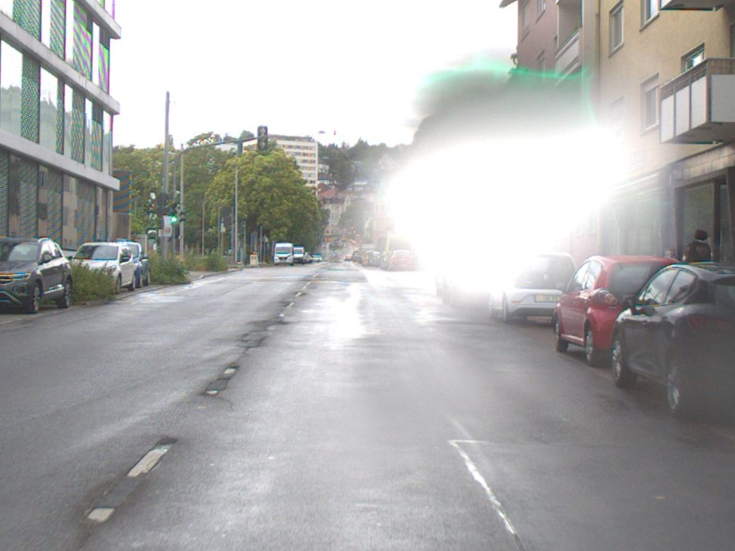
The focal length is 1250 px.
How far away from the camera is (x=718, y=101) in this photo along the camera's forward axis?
2270 centimetres

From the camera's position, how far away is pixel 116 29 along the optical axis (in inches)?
2372

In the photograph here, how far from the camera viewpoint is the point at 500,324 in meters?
26.1

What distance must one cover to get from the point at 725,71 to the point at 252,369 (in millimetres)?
11568

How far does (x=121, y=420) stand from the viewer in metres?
11.1

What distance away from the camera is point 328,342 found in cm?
2013

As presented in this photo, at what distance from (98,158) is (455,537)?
53375mm

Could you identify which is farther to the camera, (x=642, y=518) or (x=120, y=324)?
(x=120, y=324)

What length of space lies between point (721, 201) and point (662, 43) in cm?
436

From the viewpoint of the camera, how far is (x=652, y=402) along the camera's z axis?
13.3 m

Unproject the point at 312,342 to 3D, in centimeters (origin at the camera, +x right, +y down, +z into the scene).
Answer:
(-88, 102, 2004)

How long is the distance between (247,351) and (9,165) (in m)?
27.3

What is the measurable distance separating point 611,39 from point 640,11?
3.82 metres

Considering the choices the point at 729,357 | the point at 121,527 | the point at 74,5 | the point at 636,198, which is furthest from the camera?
the point at 74,5

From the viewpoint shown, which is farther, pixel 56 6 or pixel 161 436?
pixel 56 6

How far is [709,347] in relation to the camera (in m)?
11.7

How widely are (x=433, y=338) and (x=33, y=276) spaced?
386 inches

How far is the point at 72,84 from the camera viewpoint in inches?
2026

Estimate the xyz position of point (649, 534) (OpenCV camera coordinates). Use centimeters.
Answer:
(154, 135, 688)

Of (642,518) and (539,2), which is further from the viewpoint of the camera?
(539,2)

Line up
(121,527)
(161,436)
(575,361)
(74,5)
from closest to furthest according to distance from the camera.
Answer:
(121,527) → (161,436) → (575,361) → (74,5)

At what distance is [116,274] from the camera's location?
3764cm

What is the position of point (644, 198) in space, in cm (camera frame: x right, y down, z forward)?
(719, -191, 3246)
